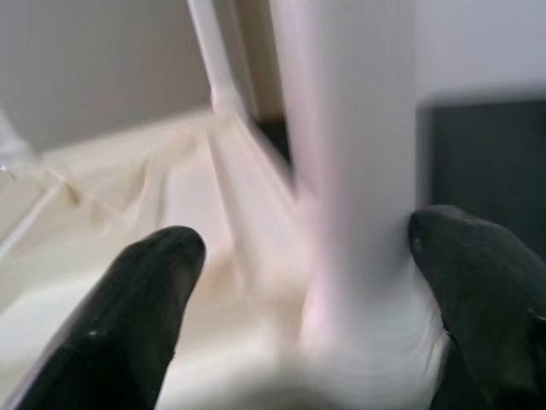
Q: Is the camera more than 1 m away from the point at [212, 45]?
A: Nope.
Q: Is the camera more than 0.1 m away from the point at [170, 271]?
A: Nope.
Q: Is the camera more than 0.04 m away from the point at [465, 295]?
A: Yep.
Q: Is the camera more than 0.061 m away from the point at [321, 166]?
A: Yep.
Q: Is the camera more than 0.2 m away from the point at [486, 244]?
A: Nope.
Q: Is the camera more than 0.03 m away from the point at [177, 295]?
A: Yep.
